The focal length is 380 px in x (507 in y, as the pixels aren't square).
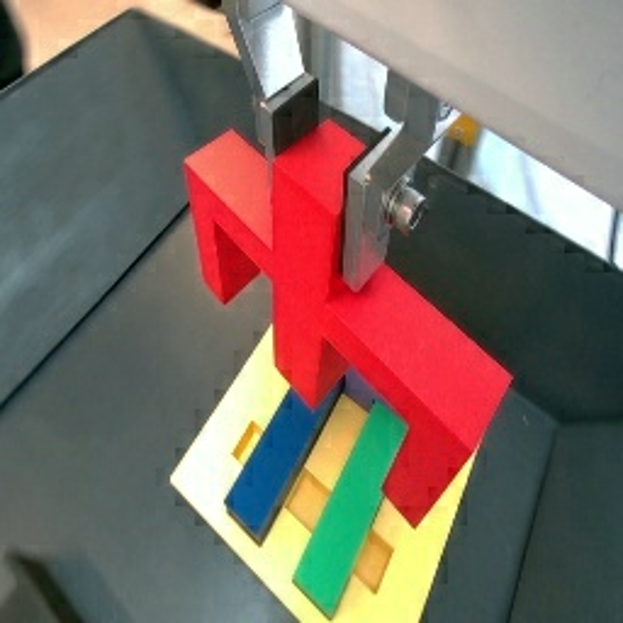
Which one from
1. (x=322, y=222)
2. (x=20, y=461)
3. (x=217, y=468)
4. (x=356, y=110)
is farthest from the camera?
(x=356, y=110)

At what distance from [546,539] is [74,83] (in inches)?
26.36

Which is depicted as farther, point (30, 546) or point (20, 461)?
point (20, 461)

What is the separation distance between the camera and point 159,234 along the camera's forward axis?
0.547 metres

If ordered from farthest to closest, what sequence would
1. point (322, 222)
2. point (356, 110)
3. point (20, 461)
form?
point (356, 110) → point (20, 461) → point (322, 222)

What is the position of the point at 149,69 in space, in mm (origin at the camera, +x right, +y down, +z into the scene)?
(-222, -260, 540)

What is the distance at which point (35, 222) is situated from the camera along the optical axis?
46.3 centimetres

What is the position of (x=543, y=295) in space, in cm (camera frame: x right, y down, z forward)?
(24.0, -1.2, 37.8)

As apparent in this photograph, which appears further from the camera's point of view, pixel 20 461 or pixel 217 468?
pixel 20 461

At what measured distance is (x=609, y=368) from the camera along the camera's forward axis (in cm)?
36.9

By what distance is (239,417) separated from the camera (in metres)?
0.379

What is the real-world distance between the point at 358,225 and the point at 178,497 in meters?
0.356

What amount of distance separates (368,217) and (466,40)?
0.190 ft

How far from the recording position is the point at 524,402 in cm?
44.2

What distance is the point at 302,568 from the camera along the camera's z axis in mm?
298

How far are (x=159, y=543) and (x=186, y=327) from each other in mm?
193

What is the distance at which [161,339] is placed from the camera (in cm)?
47.9

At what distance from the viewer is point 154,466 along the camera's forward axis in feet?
1.351

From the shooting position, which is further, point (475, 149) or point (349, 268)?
point (475, 149)

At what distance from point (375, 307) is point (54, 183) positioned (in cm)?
48.9

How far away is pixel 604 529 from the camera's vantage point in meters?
0.336

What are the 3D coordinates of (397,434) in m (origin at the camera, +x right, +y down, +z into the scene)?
(0.084, 0.083, 0.342)

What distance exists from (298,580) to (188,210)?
426mm
